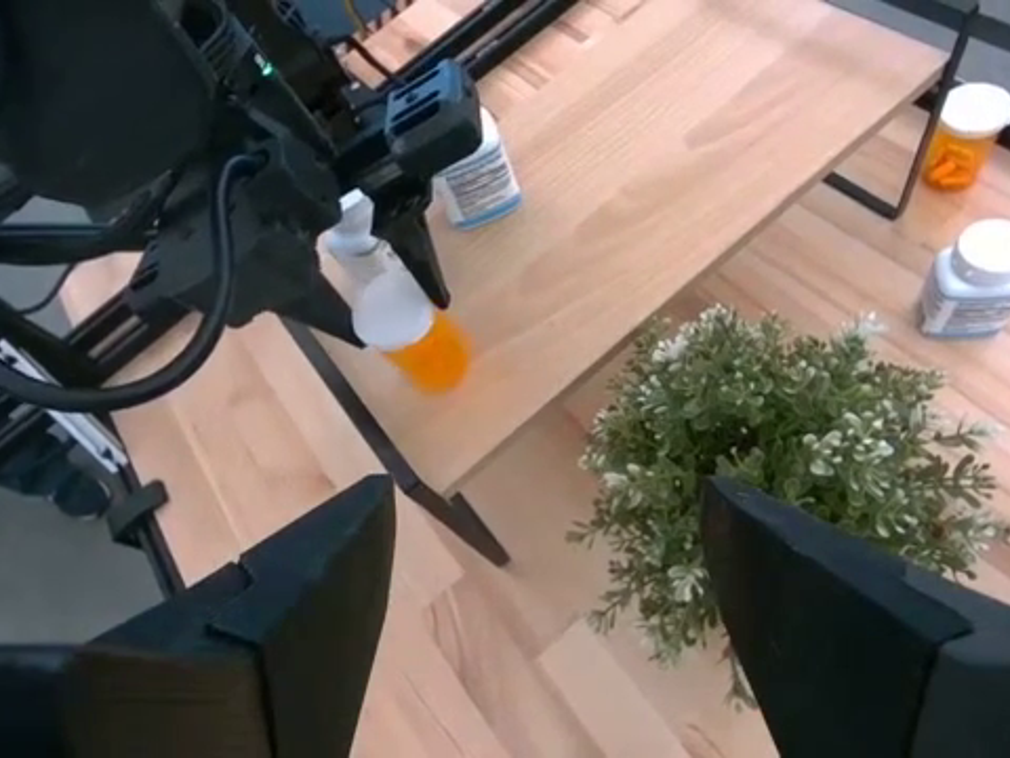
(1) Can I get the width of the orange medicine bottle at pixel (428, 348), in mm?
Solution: roughly 36 mm
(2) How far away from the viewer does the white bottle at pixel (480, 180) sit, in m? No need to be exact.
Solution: roughly 0.42 m
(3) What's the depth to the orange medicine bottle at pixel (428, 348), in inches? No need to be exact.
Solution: roughly 15 in
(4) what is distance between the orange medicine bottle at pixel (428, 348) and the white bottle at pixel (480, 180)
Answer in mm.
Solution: roughly 122 mm
